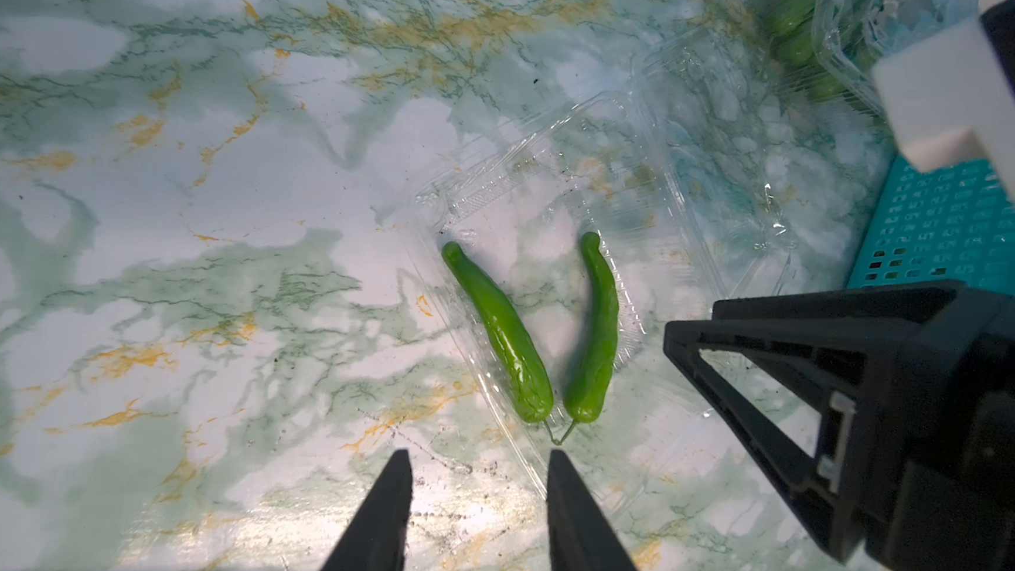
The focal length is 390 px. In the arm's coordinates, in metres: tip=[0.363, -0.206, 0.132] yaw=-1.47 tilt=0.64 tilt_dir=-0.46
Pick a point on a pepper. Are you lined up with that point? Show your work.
Pepper: at (532, 396)
Spot straight below the gripper: (388, 367)
Offset right in the picture ≈ 0.074 m
Offset up in the picture ≈ -0.016 m
Picture right, in the arm's axes = (cos(yaw), sin(yaw)) = (cos(-1.47), sin(-1.47)) = (0.101, -0.995)
Picture up, in the arm's axes = (-sin(yaw), cos(yaw)) = (0.995, 0.101)
Move = offset right · picture right + offset up · picture up = 0.074 · (0.101, -0.995) + (-0.016) · (0.995, 0.101) = (-0.008, -0.075) m
Goal = tip + move = (0.363, -0.206) + (-0.008, -0.075) = (0.355, -0.281) m
Length of the move = √((-0.008)² + (-0.075)²) = 0.075 m
Lined up (within 0.02 m)? 0.075 ≥ 0.02, so no
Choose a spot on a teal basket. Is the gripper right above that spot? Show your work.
Teal basket: at (935, 247)
Spot straight below the gripper: (388, 367)
Offset right in the picture ≈ 0.370 m
Offset up in the picture ≈ 0.062 m
Picture right, in the arm's axes = (cos(yaw), sin(yaw)) = (cos(-1.47), sin(-1.47)) = (0.101, -0.995)
Picture up, in the arm's axes = (-sin(yaw), cos(yaw)) = (0.995, 0.101)
Move = offset right · picture right + offset up · picture up = 0.370 · (0.101, -0.995) + 0.062 · (0.995, 0.101) = (0.099, -0.362) m
Goal = tip + move = (0.363, -0.206) + (0.099, -0.362) = (0.462, -0.568) m
Length of the move = √(0.099² + (-0.362)²) = 0.375 m
Lined up (within 0.02 m)? 0.375 ≥ 0.02, so no
